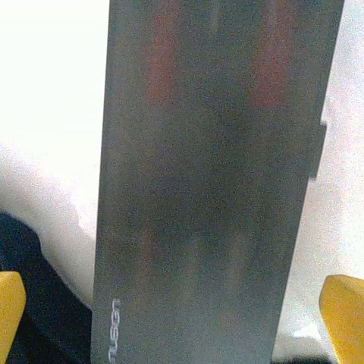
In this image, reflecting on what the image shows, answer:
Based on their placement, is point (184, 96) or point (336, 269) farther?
point (336, 269)

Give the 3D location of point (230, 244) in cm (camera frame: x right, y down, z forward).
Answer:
(1.6, 2.1, 10.0)

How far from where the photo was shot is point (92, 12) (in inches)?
4.59

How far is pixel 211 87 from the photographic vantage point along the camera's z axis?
3.53 inches

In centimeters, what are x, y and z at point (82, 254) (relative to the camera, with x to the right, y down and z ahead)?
(-4.6, 3.4, 13.7)

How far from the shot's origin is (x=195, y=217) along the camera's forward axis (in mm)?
98

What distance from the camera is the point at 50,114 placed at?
0.417ft

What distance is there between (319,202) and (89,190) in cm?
9.5

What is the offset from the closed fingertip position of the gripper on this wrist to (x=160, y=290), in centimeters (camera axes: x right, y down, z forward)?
(-0.4, 0.4, 0.9)

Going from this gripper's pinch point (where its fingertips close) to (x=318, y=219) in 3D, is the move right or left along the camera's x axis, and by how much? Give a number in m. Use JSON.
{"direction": "right", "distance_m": 0.056}

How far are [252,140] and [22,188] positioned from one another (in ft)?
0.35

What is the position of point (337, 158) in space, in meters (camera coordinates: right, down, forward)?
(0.058, -0.009, 0.113)

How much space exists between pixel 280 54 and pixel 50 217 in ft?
0.38

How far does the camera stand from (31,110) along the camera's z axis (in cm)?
12.8

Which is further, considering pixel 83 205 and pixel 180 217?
pixel 83 205

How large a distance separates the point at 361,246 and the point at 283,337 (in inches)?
1.98

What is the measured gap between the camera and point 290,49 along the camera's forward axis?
0.09 meters

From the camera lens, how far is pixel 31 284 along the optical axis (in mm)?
124

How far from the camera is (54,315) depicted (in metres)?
0.12

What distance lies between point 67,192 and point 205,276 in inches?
2.84

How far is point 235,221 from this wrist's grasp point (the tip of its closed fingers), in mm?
30

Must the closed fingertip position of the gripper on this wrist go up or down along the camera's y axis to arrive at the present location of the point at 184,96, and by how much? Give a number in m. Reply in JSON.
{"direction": "up", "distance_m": 0.060}

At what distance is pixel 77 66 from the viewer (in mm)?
121

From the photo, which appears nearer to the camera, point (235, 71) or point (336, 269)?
point (235, 71)
